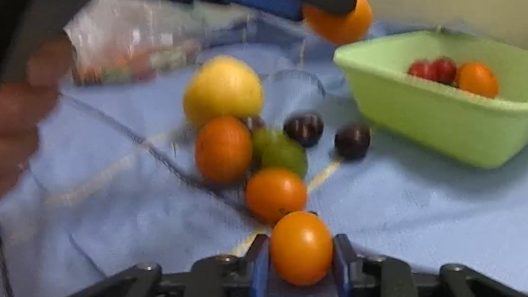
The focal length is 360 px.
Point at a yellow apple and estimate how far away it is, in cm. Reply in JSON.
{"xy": [222, 88], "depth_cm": 24.0}
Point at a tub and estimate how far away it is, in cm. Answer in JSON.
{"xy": [450, 129], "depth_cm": 20.3}
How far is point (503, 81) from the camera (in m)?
0.287
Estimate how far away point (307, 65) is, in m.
0.383
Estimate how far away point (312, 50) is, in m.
0.390
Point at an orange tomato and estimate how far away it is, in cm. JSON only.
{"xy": [301, 249], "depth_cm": 12.2}
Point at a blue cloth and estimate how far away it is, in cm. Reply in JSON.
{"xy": [450, 224], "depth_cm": 17.1}
